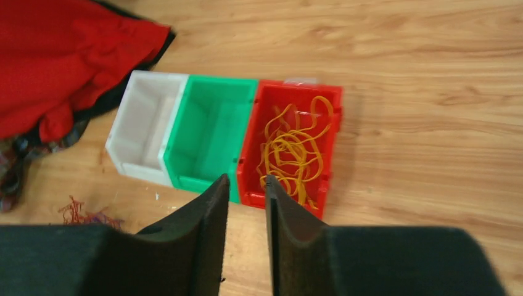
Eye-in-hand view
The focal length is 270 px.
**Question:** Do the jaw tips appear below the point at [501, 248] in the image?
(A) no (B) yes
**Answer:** A

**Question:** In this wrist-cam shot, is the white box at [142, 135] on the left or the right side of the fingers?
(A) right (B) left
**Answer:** B

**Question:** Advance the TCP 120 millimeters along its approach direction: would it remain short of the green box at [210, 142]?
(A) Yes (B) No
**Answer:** A

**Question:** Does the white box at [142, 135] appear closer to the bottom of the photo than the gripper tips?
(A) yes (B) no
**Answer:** B

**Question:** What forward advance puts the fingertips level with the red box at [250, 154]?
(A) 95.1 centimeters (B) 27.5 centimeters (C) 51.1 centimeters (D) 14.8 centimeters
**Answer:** D

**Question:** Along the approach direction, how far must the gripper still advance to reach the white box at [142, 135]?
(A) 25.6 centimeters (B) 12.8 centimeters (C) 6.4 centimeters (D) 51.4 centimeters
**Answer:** A

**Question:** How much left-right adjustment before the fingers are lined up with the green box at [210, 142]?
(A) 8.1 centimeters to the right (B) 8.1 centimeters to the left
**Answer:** B

